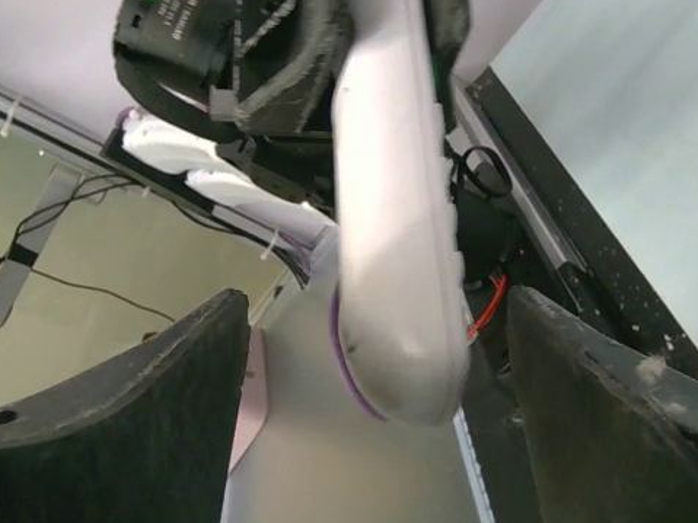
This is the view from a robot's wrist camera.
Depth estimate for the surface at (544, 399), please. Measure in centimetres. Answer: 11.7
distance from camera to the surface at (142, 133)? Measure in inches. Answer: 19.7
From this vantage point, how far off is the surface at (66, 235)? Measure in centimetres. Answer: 81.2
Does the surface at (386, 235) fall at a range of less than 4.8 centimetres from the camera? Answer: nope
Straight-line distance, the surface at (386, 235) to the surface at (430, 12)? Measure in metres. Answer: 0.057
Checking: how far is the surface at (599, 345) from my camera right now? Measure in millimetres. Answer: 104
